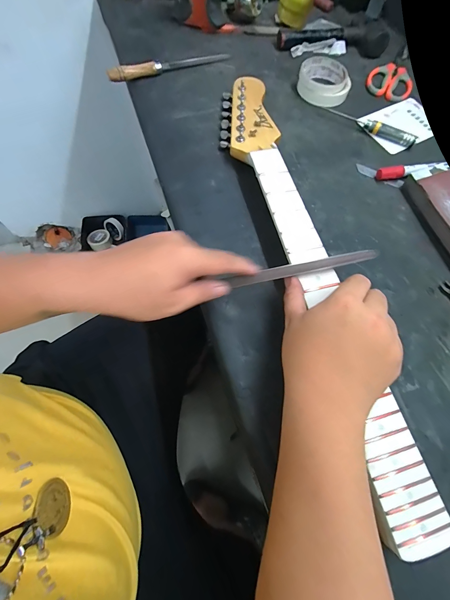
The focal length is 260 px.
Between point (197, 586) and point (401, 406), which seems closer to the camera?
point (401, 406)

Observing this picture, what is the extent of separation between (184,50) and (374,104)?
374mm

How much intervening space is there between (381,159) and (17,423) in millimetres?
603

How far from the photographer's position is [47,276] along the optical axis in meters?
0.233

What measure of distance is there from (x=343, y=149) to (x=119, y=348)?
19.74 inches

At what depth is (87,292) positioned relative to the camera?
0.230 meters

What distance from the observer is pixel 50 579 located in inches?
8.19

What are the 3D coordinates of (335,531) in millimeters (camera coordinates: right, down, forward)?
(78, 163, 186)

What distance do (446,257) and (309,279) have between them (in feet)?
0.708

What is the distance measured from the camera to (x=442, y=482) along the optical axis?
267mm

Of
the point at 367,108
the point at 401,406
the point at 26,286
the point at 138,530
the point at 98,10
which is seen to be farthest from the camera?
the point at 98,10

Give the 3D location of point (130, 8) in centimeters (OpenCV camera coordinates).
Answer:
(-20.5, -63.3, 57.3)

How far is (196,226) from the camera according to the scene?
375 mm

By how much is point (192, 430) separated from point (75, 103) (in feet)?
4.169

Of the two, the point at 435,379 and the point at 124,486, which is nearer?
the point at 435,379

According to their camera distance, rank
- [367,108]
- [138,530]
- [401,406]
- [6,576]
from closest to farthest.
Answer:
1. [6,576]
2. [401,406]
3. [138,530]
4. [367,108]

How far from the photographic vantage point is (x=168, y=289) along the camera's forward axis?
0.782ft

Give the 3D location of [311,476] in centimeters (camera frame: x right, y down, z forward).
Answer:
(6.8, 13.9, 20.8)

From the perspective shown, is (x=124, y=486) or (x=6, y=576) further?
(x=124, y=486)

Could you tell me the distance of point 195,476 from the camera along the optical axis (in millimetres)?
889

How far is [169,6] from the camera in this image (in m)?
0.548

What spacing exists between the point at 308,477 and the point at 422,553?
4.98 inches

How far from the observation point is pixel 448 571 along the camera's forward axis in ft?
0.785
